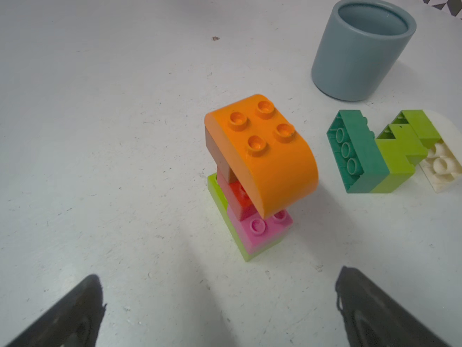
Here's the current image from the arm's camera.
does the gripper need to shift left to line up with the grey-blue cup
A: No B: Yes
A: No
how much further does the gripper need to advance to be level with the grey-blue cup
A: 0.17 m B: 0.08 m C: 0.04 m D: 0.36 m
A: 0.17 m
